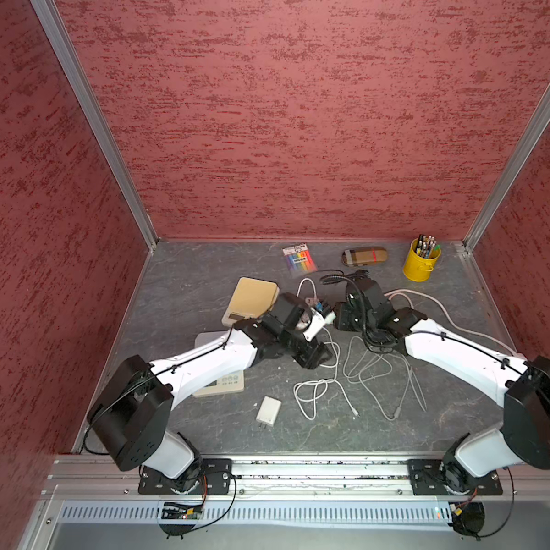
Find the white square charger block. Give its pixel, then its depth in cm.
(269, 408), 83.7 cm
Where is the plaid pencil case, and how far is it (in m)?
(371, 255), 1.145 m
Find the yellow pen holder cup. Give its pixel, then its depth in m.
(422, 255), 1.021 m
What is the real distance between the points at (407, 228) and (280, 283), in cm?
51.2
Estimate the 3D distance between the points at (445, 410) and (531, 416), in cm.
47.0
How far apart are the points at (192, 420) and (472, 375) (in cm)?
66.2
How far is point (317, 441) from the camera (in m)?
0.808
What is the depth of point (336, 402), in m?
0.866
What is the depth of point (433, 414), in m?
0.849
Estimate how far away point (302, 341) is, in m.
0.735
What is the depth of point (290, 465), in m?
0.784
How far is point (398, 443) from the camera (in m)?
0.804
